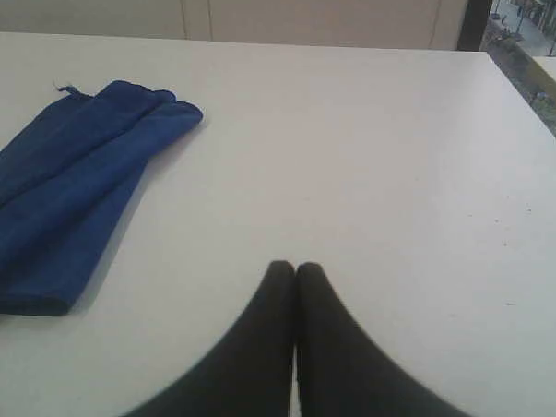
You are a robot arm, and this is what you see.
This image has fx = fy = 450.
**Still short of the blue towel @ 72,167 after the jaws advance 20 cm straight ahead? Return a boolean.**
true

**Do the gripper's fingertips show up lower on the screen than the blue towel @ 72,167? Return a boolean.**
true

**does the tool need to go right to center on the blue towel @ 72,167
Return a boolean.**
false

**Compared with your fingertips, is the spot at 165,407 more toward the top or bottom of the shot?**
bottom

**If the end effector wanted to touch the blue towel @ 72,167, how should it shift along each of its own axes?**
18.6 cm left, 5.8 cm down, 27.0 cm forward

